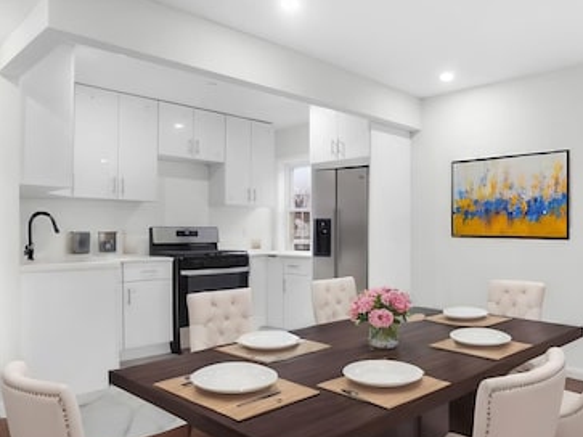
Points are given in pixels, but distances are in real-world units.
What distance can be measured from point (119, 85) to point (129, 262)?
5.41 feet

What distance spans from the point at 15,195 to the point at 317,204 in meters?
2.74

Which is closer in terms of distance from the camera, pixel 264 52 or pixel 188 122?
pixel 264 52

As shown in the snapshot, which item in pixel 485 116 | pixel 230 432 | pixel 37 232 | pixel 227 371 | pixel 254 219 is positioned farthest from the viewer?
pixel 254 219

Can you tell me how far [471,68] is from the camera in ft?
12.9

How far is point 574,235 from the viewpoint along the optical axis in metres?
3.74

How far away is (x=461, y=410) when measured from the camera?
2.36 meters

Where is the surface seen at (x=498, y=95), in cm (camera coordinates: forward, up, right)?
(425, 108, 182)

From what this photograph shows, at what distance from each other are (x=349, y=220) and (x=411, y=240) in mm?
651

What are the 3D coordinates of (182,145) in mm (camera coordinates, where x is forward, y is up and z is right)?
(5623, 772, -1133)

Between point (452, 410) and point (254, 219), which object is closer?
point (452, 410)

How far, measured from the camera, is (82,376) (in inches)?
142

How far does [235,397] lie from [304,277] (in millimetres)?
4011

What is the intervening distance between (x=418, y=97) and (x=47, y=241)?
383 cm

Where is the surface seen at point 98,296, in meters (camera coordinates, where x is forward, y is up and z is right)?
(3.71, -0.55, -1.33)

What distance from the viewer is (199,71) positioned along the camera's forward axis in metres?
3.26

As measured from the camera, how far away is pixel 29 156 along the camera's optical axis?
11.7 feet

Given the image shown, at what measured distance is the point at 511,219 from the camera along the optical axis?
4.11 metres

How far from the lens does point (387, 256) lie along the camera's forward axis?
4.68 metres

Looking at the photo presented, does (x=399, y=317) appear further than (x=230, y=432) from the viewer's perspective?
Yes

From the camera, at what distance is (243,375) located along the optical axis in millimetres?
1694

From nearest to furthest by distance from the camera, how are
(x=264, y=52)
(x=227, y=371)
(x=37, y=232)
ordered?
(x=227, y=371), (x=264, y=52), (x=37, y=232)

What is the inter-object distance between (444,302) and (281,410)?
11.5 ft
